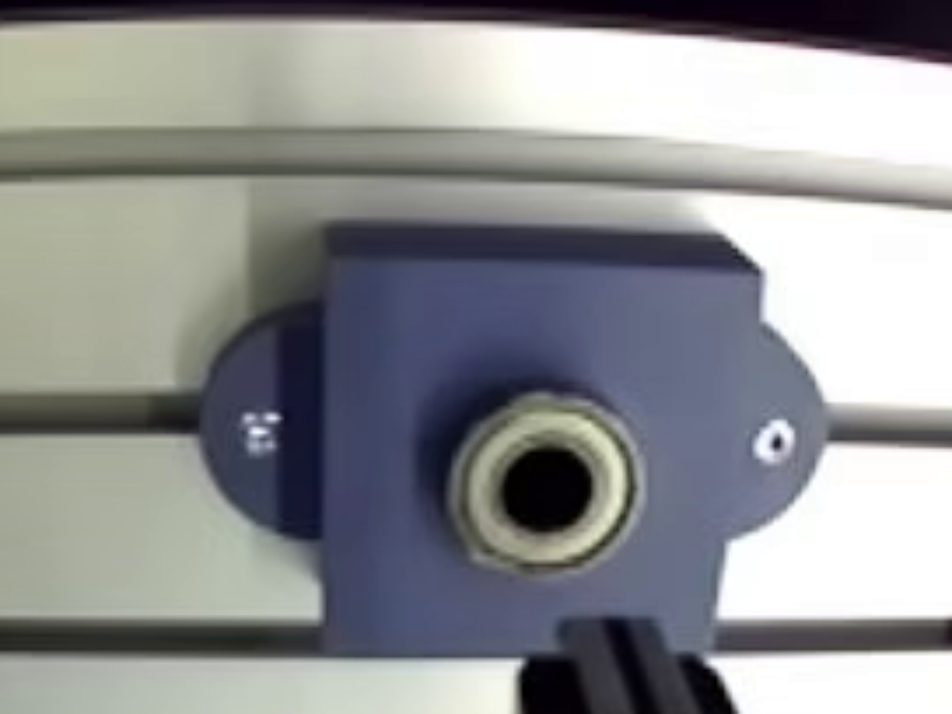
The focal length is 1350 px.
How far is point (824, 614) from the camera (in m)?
0.279
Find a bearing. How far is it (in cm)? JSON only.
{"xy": [540, 491], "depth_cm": 23.0}
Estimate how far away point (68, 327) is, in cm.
24.3
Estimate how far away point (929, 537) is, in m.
0.271
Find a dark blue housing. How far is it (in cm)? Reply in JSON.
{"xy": [400, 432], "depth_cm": 22.8}
